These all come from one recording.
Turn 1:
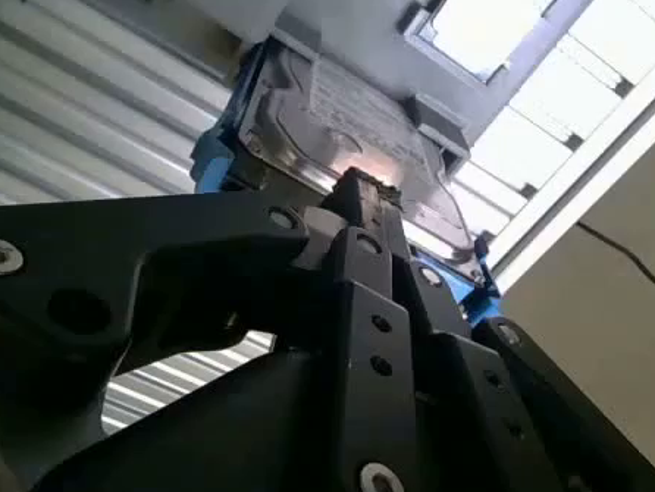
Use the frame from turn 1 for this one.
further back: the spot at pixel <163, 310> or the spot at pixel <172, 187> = the spot at pixel <172, 187>
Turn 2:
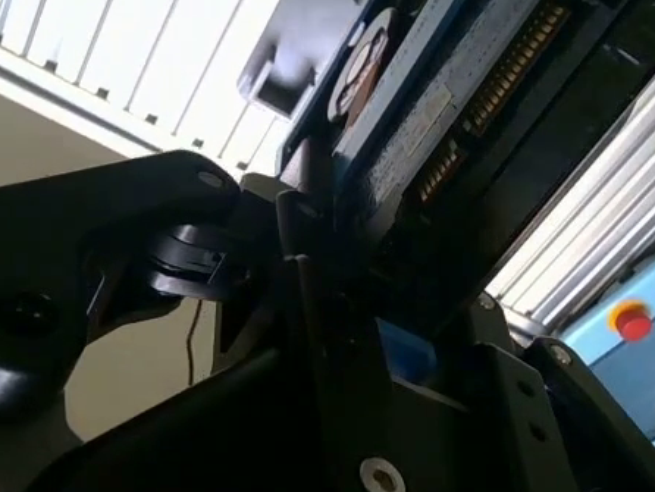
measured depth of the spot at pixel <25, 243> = 7.5cm
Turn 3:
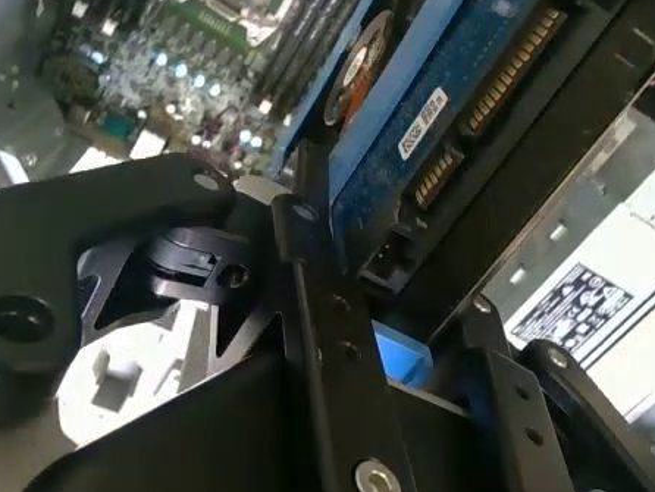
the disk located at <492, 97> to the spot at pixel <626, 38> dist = 2.2cm
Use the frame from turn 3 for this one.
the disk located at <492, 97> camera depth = 9.8cm
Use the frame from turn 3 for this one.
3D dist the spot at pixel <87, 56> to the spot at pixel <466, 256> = 38.8cm
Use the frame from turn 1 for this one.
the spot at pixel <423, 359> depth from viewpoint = 10.0cm
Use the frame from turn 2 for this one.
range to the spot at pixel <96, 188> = 8.9cm
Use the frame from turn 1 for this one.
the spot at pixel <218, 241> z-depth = 9.2cm
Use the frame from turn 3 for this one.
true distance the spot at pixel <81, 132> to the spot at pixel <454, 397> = 38.2cm
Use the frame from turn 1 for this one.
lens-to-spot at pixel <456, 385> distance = 8.7cm
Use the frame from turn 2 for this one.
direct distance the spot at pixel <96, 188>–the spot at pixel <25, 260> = 2.0cm
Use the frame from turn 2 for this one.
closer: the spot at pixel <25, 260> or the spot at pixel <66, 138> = the spot at pixel <25, 260>
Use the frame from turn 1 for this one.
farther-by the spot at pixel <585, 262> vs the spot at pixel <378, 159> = 109.9cm
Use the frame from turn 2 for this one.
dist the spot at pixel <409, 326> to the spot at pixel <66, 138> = 43.5cm
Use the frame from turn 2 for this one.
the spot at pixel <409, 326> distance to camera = 11.1cm
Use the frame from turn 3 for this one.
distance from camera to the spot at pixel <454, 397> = 10.1cm
